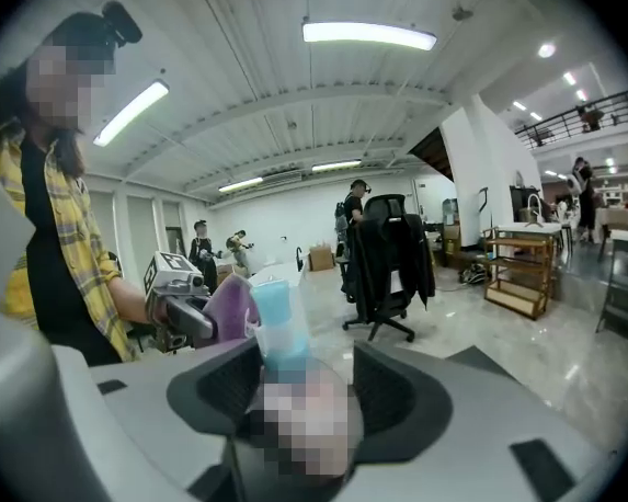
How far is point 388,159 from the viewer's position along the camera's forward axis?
161.80 inches

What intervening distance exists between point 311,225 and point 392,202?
398.9 centimetres

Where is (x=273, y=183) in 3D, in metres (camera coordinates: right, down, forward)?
(-1.119, -1.901, 4.402)

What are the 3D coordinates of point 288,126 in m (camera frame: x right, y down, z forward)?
(-0.406, -2.132, 2.456)

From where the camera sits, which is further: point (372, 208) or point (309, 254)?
point (309, 254)

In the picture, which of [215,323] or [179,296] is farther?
[179,296]

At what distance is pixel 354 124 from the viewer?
2674mm

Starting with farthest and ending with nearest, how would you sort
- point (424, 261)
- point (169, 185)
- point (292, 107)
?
point (169, 185), point (292, 107), point (424, 261)

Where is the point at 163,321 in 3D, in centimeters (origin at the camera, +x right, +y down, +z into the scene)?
(-23.2, 10.7, 18.7)

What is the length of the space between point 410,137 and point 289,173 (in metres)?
3.061

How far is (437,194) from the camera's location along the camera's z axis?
4332mm

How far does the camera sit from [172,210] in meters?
3.484

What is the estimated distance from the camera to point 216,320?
0.557ft

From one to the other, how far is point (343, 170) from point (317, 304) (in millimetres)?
3941

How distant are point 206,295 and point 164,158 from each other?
11.900 feet

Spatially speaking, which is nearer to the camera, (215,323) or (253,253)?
(215,323)

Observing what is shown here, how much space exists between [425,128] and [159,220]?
19.047 feet

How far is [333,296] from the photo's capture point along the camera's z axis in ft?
8.510

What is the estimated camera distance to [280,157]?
3434 millimetres

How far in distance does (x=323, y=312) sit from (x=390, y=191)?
13.764 feet

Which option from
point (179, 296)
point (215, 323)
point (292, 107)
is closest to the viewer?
point (215, 323)

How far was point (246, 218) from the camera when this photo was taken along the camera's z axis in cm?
483.4

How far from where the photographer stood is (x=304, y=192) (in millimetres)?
4804
